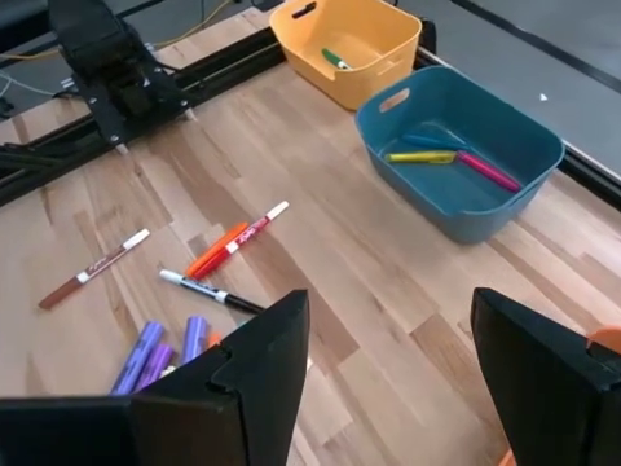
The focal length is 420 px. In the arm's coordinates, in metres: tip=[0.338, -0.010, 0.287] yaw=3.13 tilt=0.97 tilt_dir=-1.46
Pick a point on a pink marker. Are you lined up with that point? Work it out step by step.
Pink marker: at (484, 167)
Where the gripper would land, going straight down: (425, 452)
Error right in the image ≈ 0.095 m
Error up in the image ≈ 0.303 m
Image right, in the arm's axes = (cos(yaw), sin(yaw)) = (cos(3.13), sin(3.13)) = (-1.000, 0.012)
Image up, in the arm's axes = (-sin(yaw), cos(yaw)) = (-0.012, -1.000)
Move = error right · image right + error up · image up = 0.095 · (-1.000, 0.012) + 0.303 · (-0.012, -1.000) = (-0.099, -0.302) m
New position = tip + move = (0.338, -0.010) + (-0.099, -0.302) = (0.239, -0.312) m
Length of the move = √((-0.099)² + (-0.302)²) = 0.318 m
Lined up (within 0.02 m)? 0.318 ≥ 0.02, so no
